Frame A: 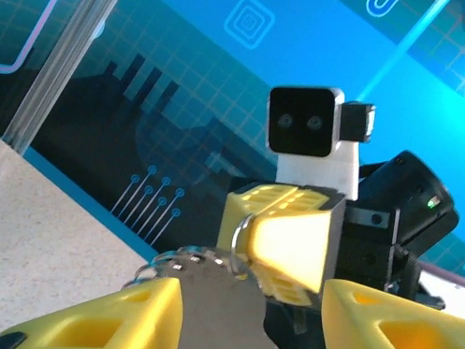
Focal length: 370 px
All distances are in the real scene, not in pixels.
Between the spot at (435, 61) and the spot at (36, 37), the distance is 27.7 inches.
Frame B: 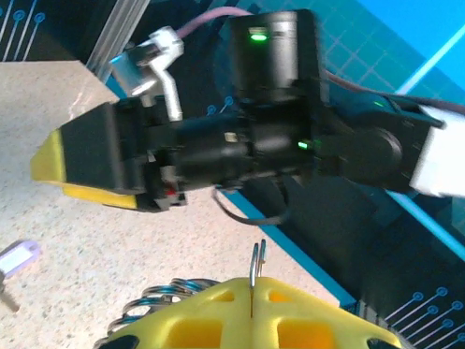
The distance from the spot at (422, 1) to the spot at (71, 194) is 22.2 inches.
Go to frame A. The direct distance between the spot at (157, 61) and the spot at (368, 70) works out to 15.5 inches.
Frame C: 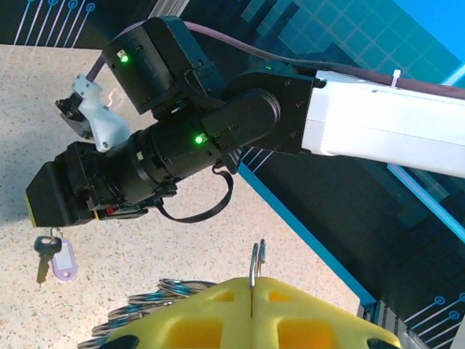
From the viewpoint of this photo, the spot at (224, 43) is 29.1 inches away.
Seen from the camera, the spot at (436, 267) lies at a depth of 26.0 inches.
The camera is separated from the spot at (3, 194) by 15.5 inches.
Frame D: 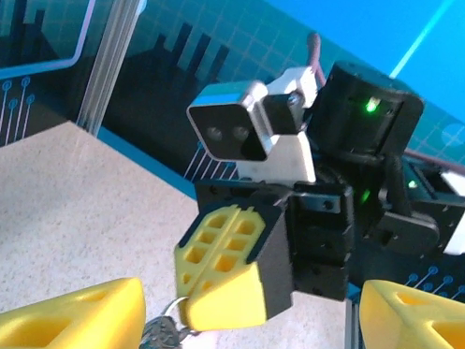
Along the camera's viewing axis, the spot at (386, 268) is 30.4 inches out.
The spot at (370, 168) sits 10.9 inches from the camera.
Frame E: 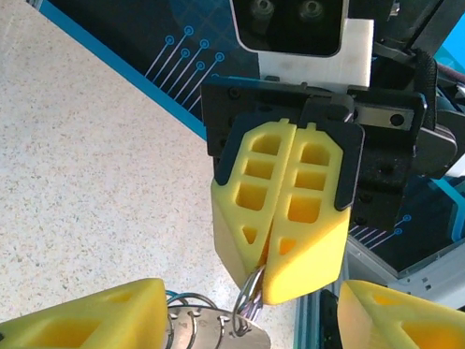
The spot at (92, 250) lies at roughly 17.2 inches from the camera.
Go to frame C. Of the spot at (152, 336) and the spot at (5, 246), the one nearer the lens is the spot at (152, 336).
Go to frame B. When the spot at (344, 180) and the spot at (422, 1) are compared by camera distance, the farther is the spot at (344, 180).
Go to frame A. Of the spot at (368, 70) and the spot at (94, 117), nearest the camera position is the spot at (368, 70).
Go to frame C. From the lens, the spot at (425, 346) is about 27.5 inches away.
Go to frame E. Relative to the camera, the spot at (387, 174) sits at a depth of 6.6 inches.
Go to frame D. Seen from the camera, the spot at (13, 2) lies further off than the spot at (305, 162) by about 11.3 inches.
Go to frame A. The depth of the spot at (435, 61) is 23.7 inches.
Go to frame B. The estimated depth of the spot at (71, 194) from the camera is 11.5 inches.
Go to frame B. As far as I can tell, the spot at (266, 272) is 24.1 inches from the camera.
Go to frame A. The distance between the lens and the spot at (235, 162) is 28.0 inches.
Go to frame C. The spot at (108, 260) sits 16.4 inches from the camera.
